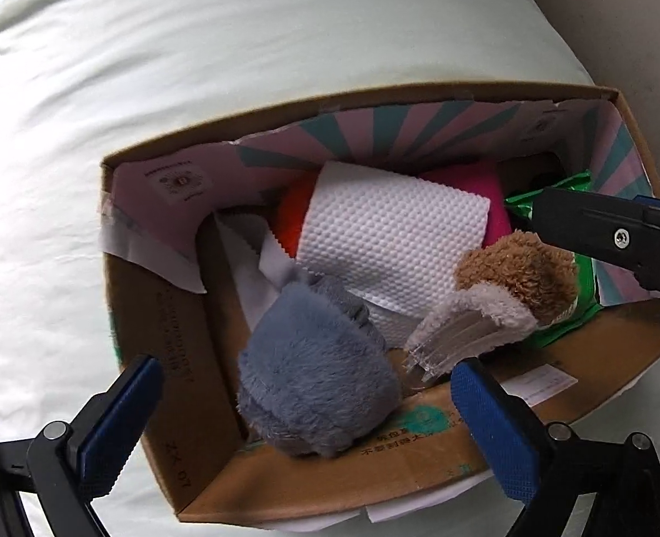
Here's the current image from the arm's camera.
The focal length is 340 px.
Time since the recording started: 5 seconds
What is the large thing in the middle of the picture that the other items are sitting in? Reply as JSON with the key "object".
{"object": "open cardboard box"}
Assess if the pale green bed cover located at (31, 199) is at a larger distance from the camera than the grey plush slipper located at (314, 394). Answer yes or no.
Yes.
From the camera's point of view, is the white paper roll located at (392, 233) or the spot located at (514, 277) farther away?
The white paper roll.
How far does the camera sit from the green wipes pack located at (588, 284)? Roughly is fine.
6 in.
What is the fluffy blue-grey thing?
It is a soft, fluffy item that looks like a plush toy or a bundle of plush fabric.
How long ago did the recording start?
The recording started 5 seconds ago.
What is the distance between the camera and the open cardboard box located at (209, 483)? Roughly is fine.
5 in.
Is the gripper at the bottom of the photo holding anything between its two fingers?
No, the gripper's fingers are open and not holding anything.
